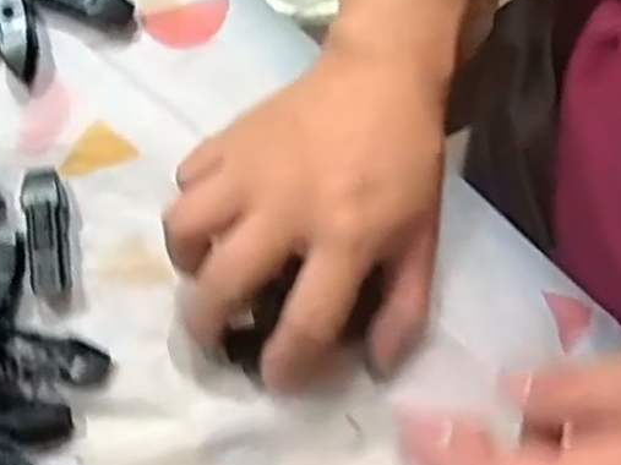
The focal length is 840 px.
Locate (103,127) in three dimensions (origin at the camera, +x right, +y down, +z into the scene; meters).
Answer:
(-0.089, -0.045, 0.358)

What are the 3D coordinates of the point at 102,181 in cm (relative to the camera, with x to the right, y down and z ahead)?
(-8.9, -2.2, 35.5)

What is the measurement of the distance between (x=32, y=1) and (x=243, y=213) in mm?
147

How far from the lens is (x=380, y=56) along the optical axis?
12.70 inches

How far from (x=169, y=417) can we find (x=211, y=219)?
3.44 inches

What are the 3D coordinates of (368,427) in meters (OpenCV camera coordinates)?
(0.022, 0.077, 0.340)

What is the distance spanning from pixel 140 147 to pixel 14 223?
0.06 meters

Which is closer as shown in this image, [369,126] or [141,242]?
[369,126]

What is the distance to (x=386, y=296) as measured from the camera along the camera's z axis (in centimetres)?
32.9

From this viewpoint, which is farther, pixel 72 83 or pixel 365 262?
pixel 72 83

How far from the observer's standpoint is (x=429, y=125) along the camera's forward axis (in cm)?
31.6

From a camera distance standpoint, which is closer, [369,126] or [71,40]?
[369,126]

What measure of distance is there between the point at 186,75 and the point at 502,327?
0.553ft

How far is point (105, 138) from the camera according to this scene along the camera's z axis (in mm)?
356

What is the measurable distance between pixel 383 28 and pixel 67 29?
142 mm

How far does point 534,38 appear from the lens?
0.47 m

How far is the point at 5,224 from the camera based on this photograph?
0.35m

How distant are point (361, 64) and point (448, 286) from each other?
9.9cm

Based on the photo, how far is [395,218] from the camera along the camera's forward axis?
0.31m

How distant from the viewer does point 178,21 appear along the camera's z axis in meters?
0.37

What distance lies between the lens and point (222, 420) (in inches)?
13.41
